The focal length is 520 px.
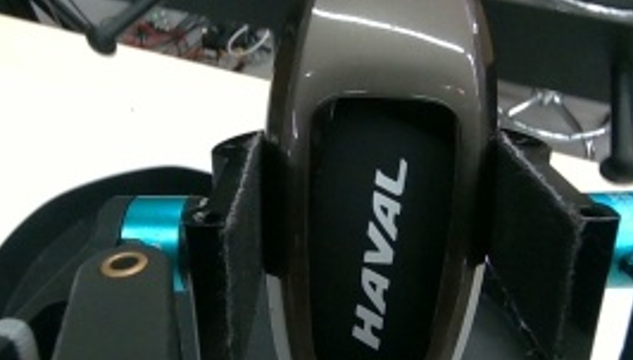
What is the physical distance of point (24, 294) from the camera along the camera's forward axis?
0.288 m

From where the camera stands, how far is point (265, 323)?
28.2 cm

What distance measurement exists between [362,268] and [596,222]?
0.041 m

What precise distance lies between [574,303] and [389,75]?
0.144 ft

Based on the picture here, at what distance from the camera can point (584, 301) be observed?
0.231 ft

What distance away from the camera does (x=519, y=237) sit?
0.083 metres

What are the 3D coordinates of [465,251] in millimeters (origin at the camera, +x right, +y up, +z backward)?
(27, -13, -94)

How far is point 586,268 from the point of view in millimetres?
69

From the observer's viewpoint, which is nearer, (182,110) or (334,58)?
(334,58)

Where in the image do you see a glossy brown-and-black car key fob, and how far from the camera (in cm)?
(372, 225), 9.3 cm

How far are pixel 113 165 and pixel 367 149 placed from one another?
0.295 metres

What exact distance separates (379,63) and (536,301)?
0.045 metres

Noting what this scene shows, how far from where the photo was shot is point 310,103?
87 millimetres

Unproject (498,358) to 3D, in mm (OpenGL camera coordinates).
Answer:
(93, -91, -266)

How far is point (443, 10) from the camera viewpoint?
0.289 feet

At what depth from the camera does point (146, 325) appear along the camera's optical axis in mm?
57

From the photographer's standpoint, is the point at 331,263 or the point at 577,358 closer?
the point at 577,358

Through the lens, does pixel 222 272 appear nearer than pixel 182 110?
Yes
